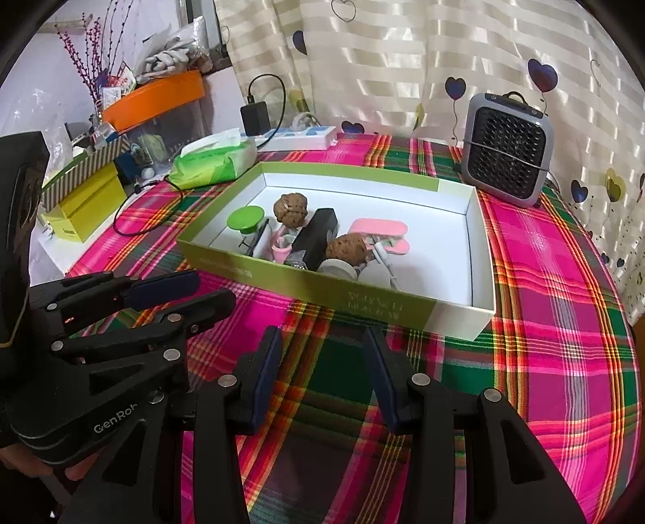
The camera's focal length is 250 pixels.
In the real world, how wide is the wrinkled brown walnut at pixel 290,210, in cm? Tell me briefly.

The estimated width of the wrinkled brown walnut at pixel 290,210 is 2.7 centimeters.

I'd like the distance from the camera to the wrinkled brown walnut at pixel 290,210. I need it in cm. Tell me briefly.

Measured from the camera, the wrinkled brown walnut at pixel 290,210 is 18.4 centimeters away.

